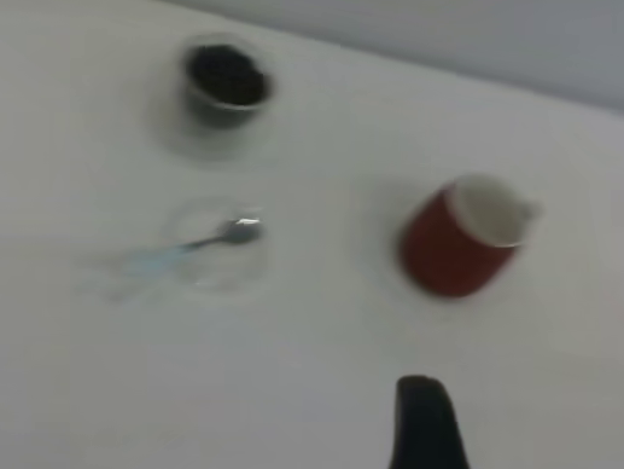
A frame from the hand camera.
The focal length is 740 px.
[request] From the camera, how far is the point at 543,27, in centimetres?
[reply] The point at 543,27 sits about 83.6 cm away.
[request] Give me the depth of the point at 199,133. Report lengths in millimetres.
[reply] It's about 651 mm away.
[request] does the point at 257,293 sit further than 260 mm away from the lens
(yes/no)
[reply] Yes.
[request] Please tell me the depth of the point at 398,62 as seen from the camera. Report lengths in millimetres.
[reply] I'd say 812 mm.
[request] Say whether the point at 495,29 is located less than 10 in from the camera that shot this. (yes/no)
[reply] No.
